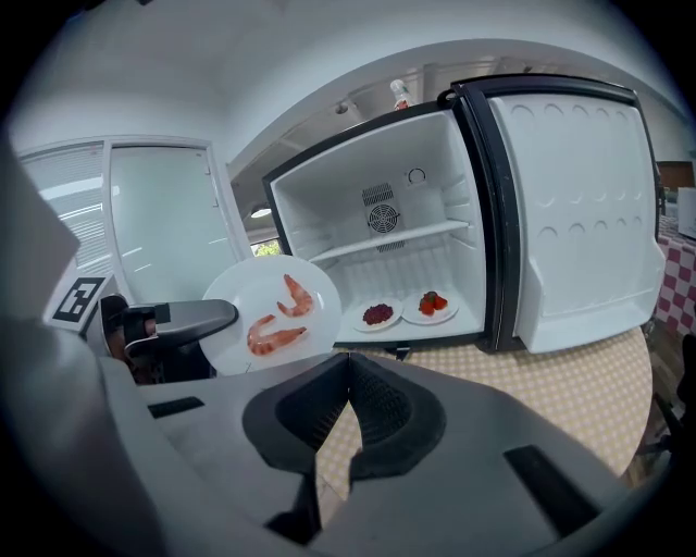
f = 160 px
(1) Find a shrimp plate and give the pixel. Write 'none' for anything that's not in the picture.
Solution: (274, 314)
